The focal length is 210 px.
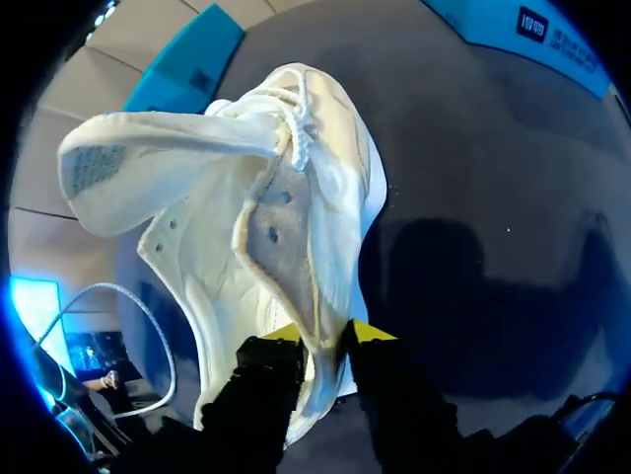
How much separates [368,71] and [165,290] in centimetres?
41.6

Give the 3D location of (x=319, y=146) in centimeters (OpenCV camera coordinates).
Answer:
(-0.5, -5.1, 10.1)

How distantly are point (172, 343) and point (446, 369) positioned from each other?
1.276 feet

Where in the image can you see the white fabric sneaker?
[257,197]

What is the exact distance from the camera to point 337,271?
0.331 ft

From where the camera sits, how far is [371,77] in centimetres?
16.3

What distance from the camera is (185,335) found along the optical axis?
0.229m

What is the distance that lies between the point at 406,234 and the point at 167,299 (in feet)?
1.154

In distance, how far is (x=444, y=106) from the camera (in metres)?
0.137

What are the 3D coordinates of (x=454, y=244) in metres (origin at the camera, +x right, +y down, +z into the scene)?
(0.091, 0.001, 0.133)

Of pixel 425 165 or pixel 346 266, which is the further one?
pixel 425 165

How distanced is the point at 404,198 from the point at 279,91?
116mm

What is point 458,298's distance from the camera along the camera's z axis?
0.419ft

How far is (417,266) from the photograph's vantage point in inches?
5.55

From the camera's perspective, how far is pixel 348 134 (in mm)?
109

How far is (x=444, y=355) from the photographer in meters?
0.126

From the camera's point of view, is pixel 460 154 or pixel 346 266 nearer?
pixel 346 266
